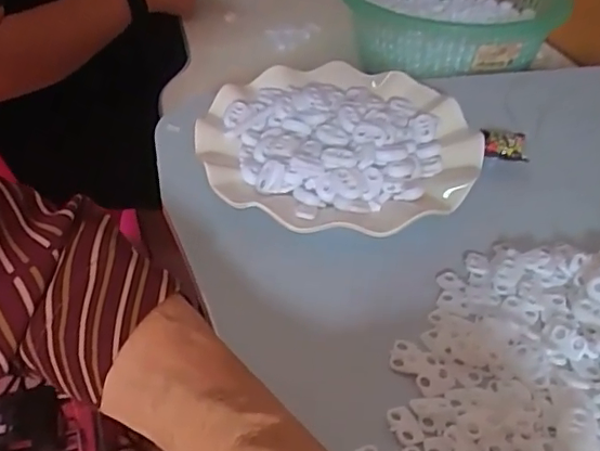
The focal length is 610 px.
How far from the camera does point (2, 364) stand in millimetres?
272

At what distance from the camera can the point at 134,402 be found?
249 mm

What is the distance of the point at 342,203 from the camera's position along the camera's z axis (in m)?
0.35

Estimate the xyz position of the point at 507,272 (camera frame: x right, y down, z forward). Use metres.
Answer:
(0.112, 0.025, 0.327)

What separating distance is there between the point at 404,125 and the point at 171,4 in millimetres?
526

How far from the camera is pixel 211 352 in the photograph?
0.822ft

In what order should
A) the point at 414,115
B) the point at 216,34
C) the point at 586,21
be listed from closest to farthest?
1. the point at 414,115
2. the point at 586,21
3. the point at 216,34

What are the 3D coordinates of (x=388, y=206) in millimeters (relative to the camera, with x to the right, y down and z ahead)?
(52, -11, 361)

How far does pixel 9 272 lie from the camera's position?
0.856 ft

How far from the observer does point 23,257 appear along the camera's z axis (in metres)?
0.27

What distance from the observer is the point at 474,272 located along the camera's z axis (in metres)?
0.34

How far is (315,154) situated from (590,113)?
9.41 inches

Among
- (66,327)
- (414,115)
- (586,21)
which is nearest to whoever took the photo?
(66,327)

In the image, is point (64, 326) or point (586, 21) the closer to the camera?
point (64, 326)

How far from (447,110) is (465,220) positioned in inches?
3.95

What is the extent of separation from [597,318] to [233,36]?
0.62m

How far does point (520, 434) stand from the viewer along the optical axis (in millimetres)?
257

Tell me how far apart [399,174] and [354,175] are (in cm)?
2.9

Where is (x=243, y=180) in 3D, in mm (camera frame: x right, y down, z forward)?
(-34, -27, 365)

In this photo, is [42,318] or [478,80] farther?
[478,80]

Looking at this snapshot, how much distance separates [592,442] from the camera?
0.25 meters

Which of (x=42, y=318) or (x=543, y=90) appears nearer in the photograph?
(x=42, y=318)

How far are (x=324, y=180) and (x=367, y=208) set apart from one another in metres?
0.03
